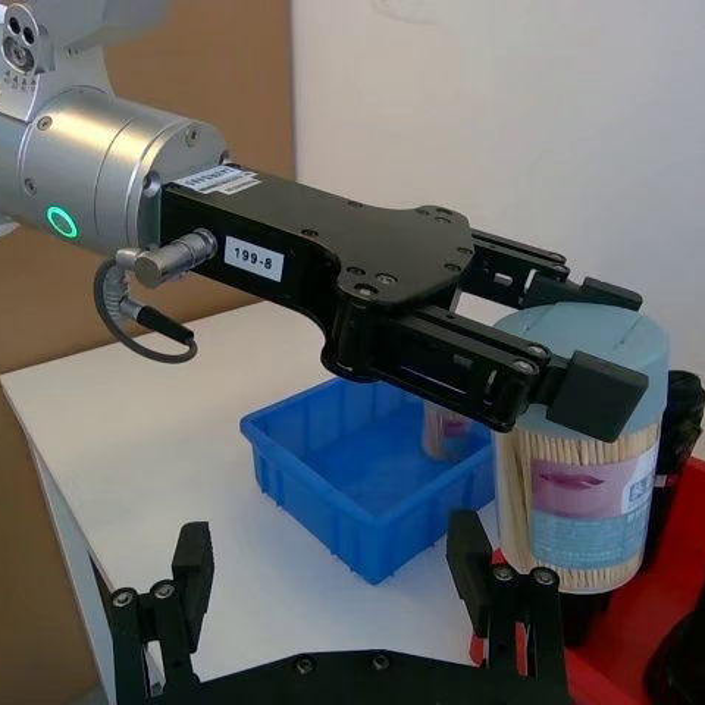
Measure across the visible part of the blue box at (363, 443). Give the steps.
Actual size ≈ 17.6 cm
Edge pixels: (320, 385), (434, 540)
Size in the image = √((434 - 320)² + (540 - 385)²) = 192 px
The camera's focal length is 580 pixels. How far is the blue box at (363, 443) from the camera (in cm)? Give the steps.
Depth = focal length · actual size / size in the image = 580 · 17.6 / 192 = 53.2 cm
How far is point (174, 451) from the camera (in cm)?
58.1
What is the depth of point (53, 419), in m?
0.64
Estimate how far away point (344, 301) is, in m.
0.14
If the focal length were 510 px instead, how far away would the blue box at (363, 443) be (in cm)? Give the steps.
Depth = focal length · actual size / size in the image = 510 · 17.6 / 192 = 46.8 cm
